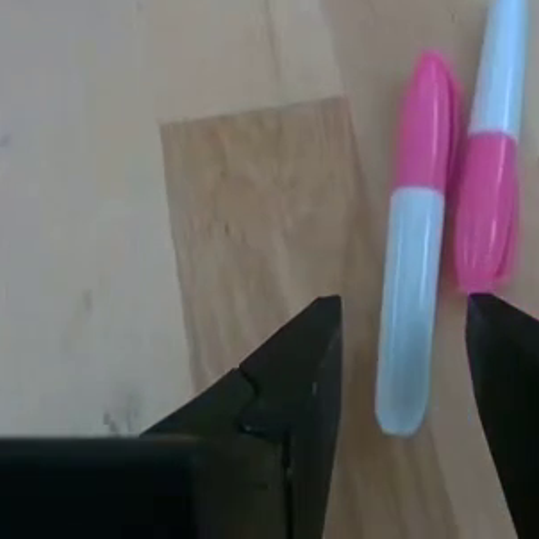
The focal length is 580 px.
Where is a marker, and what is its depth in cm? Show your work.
Pixel: (427, 138)
Edge pixels: (395, 434), (434, 55)
Apparent span = √((434 − 395)² + (434 − 55)²) = 381 px
Actual span ≈ 8.9 cm
Depth = focal length × actual span / apparent span = 580 × 8.9 / 381 = 13.5 cm
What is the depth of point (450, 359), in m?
0.124
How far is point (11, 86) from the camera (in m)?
0.139
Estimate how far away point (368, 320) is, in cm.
12.6
